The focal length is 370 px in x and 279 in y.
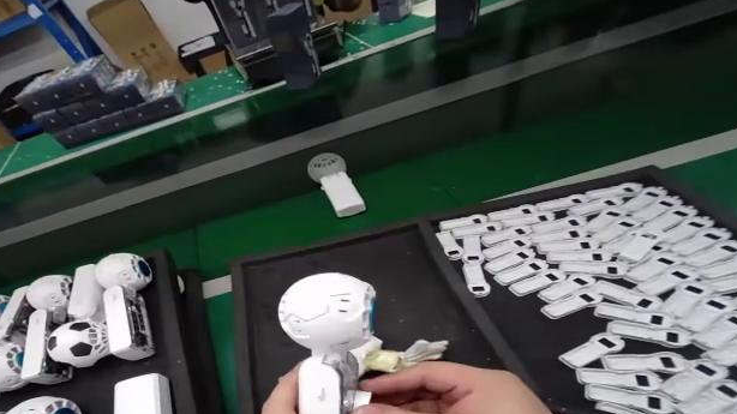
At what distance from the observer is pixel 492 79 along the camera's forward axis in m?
1.09

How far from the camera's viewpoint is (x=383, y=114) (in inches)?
40.30

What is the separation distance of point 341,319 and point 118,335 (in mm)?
272

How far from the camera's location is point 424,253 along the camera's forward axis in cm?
49.5

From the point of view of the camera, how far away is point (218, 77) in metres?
1.30

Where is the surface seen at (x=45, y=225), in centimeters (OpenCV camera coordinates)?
(-77.7, 3.8, 79.3)

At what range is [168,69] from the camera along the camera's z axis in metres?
2.54

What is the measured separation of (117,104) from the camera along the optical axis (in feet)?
3.45

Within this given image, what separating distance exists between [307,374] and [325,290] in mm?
68

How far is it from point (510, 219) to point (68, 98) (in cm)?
117.3

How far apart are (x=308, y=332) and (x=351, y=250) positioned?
13.01 inches

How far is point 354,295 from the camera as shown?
0.673ft

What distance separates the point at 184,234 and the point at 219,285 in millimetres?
222

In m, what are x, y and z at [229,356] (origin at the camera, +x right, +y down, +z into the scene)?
(-0.157, 0.225, 0.378)

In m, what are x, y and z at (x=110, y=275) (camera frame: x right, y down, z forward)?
(-0.293, 0.094, 0.372)

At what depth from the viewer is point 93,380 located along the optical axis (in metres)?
0.30

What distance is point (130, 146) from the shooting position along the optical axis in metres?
1.11
